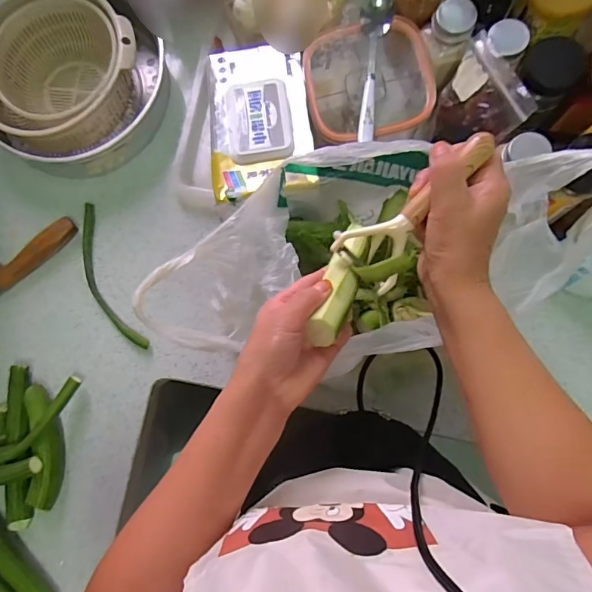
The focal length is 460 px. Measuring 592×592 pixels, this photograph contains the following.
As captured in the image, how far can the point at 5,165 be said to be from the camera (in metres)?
0.632

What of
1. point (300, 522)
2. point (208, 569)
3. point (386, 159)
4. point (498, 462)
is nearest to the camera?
point (208, 569)

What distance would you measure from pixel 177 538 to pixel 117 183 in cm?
48.3

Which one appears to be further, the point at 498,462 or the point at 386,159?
the point at 386,159

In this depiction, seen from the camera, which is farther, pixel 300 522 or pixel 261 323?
pixel 261 323

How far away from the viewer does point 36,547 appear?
20.06 inches

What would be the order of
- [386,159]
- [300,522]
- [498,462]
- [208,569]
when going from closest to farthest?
[208,569], [300,522], [498,462], [386,159]

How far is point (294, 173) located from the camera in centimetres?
50.6

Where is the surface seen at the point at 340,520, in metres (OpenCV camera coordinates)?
(0.028, 0.149, 0.293)

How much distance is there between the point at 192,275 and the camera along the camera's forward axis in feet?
1.951

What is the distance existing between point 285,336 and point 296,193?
0.213m

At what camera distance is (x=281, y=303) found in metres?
0.373

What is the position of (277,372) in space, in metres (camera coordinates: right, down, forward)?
(-0.015, 0.058, 0.339)

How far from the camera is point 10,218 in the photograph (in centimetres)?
61.7

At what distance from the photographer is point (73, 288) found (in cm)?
58.3

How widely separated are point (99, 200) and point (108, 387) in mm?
257

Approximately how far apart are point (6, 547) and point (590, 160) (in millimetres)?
698

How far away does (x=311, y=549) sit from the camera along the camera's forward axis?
0.250 metres

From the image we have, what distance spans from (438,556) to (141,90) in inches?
26.27

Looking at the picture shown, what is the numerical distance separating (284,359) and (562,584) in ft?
0.669

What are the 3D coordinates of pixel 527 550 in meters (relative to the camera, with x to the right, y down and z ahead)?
(0.121, 0.136, 0.244)

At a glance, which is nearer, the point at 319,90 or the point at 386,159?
the point at 386,159

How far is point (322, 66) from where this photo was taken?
567mm
